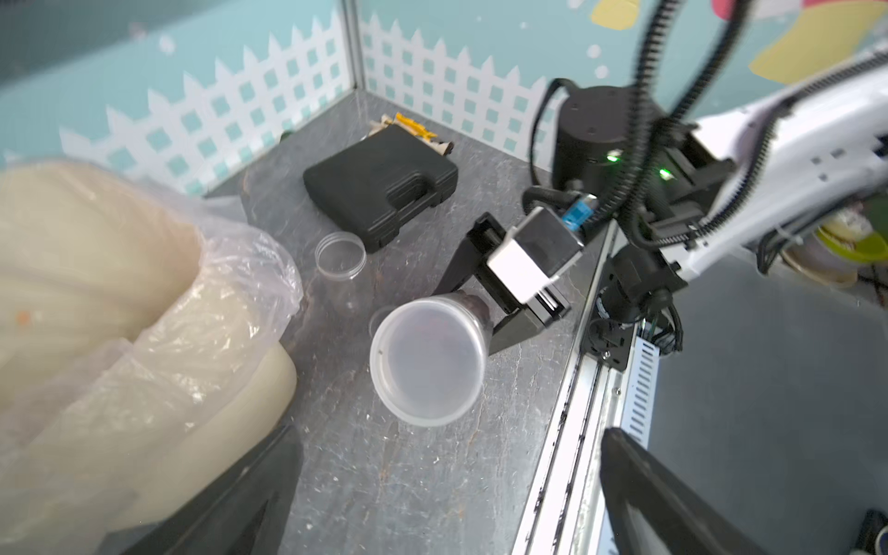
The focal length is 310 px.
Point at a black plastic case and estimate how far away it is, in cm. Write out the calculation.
Location: (386, 178)
Edge pixels: (354, 144), (411, 218)
Size in pixels = √((411 - 354)² + (218 - 144)²) = 93 px
Physical size ≈ 18.2 cm
Depth = focal length × physical size / size in pixels = 310 × 18.2 / 93 = 60.7 cm
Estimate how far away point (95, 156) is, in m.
0.465
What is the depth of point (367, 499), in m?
0.365
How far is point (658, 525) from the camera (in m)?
0.069
